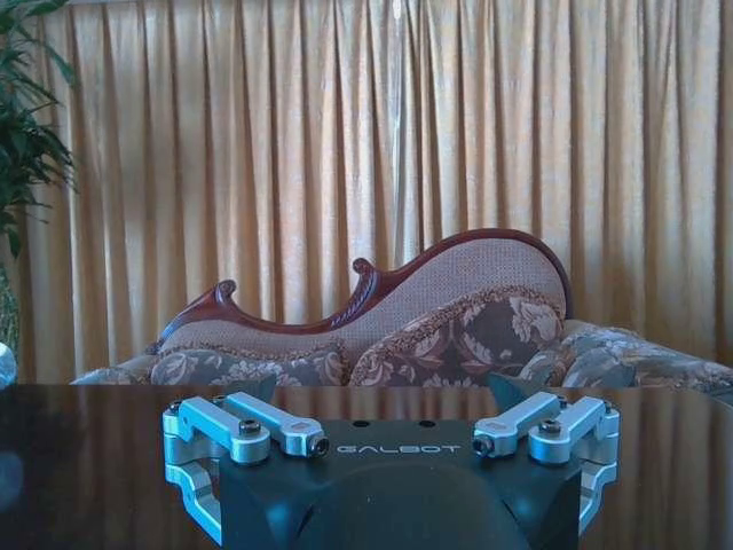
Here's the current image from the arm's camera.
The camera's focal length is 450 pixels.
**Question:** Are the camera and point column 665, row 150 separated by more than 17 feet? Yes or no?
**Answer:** no

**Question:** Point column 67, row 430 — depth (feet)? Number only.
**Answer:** 1.6

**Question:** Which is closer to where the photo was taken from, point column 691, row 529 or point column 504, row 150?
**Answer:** point column 691, row 529

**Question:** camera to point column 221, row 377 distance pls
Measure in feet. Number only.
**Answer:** 5.1

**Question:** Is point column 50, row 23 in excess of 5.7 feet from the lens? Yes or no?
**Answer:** yes

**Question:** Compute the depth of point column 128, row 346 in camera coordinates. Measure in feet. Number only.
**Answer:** 8.0

